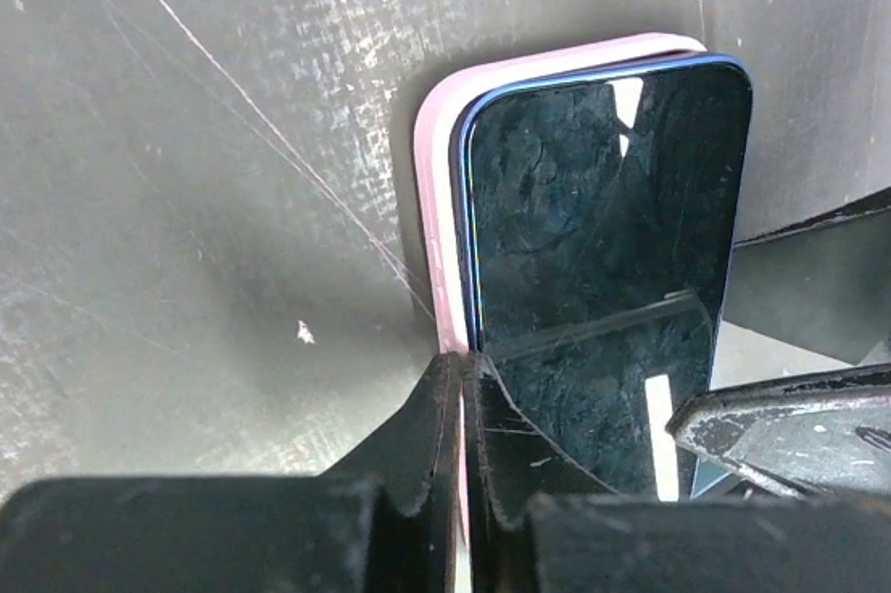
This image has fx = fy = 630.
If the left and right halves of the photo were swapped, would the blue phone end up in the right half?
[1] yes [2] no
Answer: 2
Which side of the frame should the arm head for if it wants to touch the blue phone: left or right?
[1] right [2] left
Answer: 1
